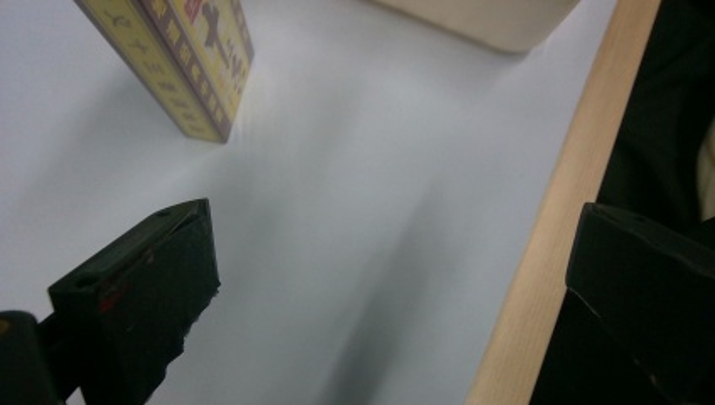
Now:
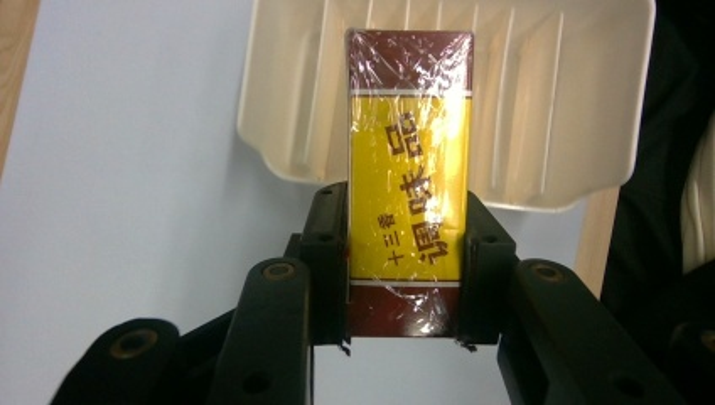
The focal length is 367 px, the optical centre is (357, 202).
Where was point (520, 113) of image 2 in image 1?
out of view
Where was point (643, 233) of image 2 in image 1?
[645, 184]
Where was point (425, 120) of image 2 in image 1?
moved
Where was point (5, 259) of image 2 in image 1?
out of view
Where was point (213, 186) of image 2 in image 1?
out of view
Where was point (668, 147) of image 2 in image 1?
[684, 98]
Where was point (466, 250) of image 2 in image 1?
out of view
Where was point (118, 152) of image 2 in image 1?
out of view
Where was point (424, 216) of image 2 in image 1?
moved
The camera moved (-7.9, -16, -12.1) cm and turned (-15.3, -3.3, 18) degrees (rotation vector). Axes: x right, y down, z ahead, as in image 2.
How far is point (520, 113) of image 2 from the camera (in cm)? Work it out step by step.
Match in image 1: out of view, so can't triangulate
Depth by eye ≈ 29.1 cm
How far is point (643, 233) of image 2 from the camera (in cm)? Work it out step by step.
Match in image 1: (645, 184)
Lens distortion: small
Corrected for the turn = (645, 184) rotated by (15.3, 3.3, -18) degrees = (669, -27)
Parallax in y = -27 − 233 = -260 px
Pixels from centre = -27 − 202 = -229 px
Depth = (focal length × move down − pixels from centre × move ahead) ÷ parallax = (367 × (-16) − (-229) × (-12.1)) ÷ (-260) = (-5872 − 2770.9) ÷ (-260) = -8642.9 ÷ (-260) = 33.2 cm
